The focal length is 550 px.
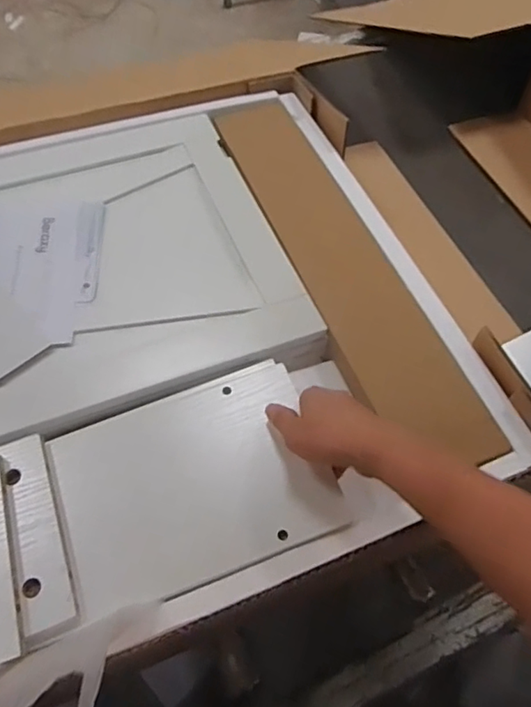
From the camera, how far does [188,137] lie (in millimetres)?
735

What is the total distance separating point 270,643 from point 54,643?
0.21 metres

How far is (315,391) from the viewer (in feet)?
1.53

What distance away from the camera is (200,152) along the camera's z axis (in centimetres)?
72.2

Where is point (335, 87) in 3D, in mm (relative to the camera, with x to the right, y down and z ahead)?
(132, -502, 1039)

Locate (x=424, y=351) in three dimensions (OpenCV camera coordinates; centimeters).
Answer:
(20.0, -0.3, 70.2)

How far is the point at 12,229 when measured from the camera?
0.64 meters

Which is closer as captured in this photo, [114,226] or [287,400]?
[287,400]

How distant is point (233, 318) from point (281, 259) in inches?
3.53

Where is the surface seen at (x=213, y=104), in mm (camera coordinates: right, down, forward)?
(-73, -351, 775)

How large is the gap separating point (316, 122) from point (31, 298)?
448 mm

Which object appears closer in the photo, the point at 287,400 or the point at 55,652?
the point at 55,652

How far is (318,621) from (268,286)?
347mm

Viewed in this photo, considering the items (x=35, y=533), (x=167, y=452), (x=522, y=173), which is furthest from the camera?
(x=522, y=173)

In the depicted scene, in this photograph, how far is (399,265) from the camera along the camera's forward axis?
0.62 m

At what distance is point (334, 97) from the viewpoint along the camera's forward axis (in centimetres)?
104.2

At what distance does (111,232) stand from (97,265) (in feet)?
0.16

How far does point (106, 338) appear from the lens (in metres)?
0.57

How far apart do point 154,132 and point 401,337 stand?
0.42m

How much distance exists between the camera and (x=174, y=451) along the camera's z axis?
50.6cm

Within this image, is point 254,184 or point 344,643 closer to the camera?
point 344,643

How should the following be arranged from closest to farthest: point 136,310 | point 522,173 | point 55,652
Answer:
point 55,652 → point 136,310 → point 522,173

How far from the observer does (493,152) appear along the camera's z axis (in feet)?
3.11
